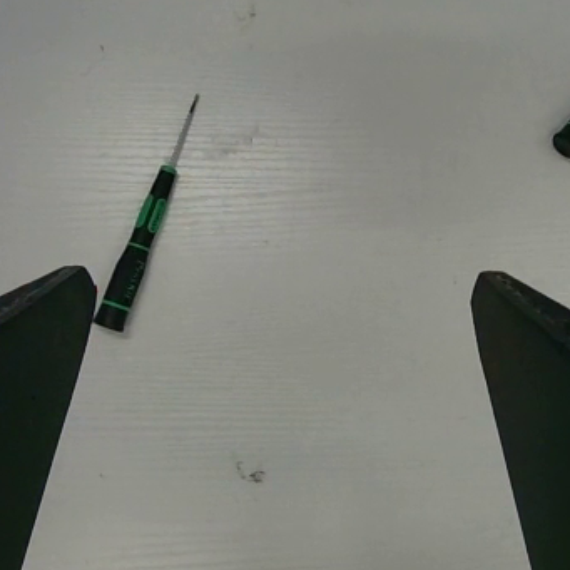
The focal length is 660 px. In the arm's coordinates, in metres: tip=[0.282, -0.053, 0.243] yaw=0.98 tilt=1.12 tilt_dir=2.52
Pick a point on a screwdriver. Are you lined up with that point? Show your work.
Screwdriver: pixel (129, 273)
Going straight down, the gripper lands at: (271, 332)
Gap right in the image ≈ -0.079 m
Gap up in the image ≈ 0.031 m
Image right, in the arm's axes = (cos(yaw), sin(yaw)) = (cos(0.98), sin(0.98)) = (0.557, 0.830)
Image up, in the arm's axes = (-sin(yaw), cos(yaw)) = (-0.830, 0.557)
Move = gap right × image right + gap up × image up = -0.079 × (0.557, 0.830) + 0.031 × (-0.830, 0.557) = (-0.070, -0.048) m
Goal = tip + move = (0.282, -0.053) + (-0.070, -0.048) = (0.212, -0.101) m
Length of the move = √((-0.070)² + (-0.048)²) = 0.085 m
Lined up (within 0.02 m)? 0.085 ≥ 0.02, so no
